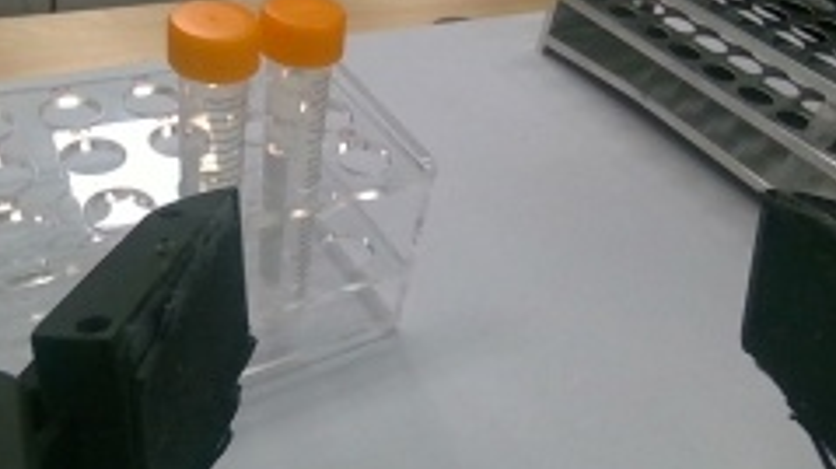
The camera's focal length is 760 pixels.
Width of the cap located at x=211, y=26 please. 1.9 cm
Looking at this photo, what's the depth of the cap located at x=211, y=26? 16.9 cm
